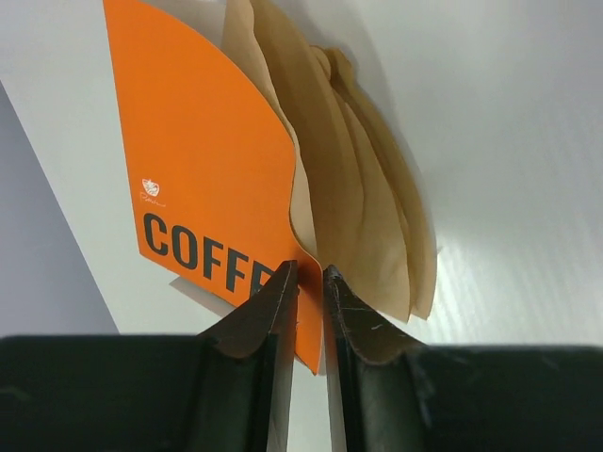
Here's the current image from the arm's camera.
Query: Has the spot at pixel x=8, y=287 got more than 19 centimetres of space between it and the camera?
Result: yes
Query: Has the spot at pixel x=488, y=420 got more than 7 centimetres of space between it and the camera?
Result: no
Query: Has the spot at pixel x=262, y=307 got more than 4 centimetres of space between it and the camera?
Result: yes
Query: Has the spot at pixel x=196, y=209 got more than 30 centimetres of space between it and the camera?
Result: no
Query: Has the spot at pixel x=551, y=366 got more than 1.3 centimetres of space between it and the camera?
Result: yes
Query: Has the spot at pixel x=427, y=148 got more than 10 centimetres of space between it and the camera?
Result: yes
